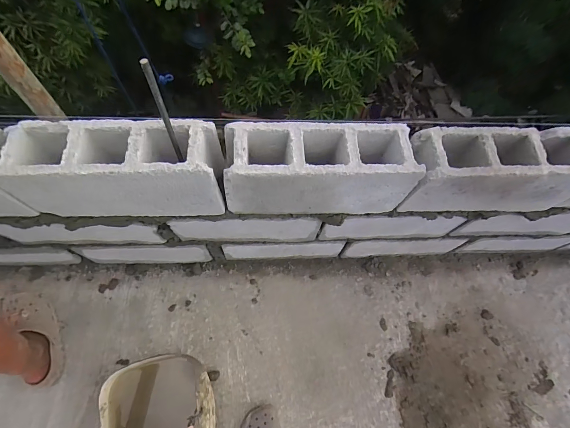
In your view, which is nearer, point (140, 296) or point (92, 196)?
point (92, 196)

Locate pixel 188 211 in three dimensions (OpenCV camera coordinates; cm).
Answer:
(-21.9, -0.6, 72.0)

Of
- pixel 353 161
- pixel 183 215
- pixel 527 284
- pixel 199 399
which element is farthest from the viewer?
pixel 527 284

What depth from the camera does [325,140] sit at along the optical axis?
25.59 inches

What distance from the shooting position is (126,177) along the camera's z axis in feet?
1.88

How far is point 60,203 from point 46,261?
1.495ft

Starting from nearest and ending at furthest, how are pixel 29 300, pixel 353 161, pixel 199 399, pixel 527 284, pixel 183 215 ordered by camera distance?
pixel 353 161, pixel 183 215, pixel 199 399, pixel 29 300, pixel 527 284

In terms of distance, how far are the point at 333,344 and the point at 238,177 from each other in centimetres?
73.3

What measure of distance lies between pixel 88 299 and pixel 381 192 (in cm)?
99.1

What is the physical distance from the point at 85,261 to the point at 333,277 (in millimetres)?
852

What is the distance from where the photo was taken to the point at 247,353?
3.358ft

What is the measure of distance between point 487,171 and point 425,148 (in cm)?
12.6

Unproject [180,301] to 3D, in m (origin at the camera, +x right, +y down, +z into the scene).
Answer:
(-0.357, 0.299, 1.070)

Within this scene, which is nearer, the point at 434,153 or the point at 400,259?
the point at 434,153

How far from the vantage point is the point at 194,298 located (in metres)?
1.08

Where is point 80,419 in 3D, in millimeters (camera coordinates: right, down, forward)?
(-601, 604, 923)

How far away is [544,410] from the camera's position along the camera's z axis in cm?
100.1

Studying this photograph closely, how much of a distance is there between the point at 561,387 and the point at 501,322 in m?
0.26

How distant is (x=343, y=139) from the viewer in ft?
2.08

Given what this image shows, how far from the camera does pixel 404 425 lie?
3.185ft

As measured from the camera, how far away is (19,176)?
1.815 feet

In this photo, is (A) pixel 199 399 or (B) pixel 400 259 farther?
(B) pixel 400 259

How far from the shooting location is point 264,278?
111.3cm
